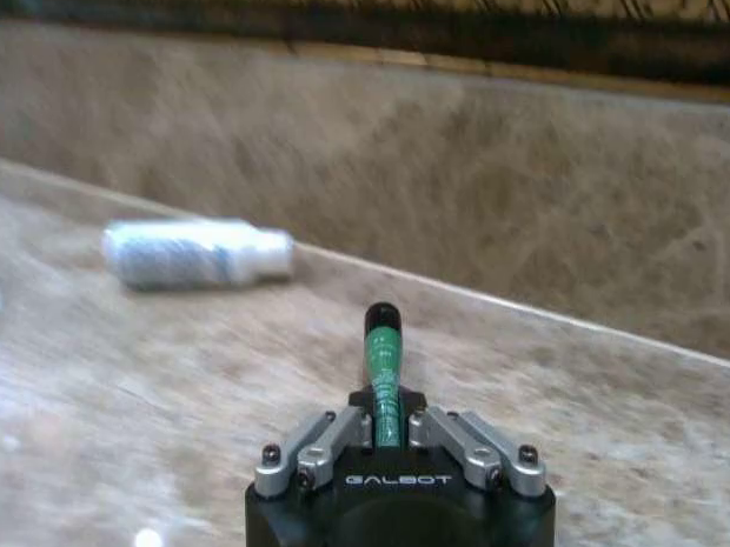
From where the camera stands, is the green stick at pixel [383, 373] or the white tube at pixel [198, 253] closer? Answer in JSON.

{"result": "green stick"}

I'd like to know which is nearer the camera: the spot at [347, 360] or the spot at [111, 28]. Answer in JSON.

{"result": "spot at [347, 360]"}

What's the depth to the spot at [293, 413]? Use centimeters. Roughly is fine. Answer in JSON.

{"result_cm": 23}

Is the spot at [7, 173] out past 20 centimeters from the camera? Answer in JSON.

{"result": true}

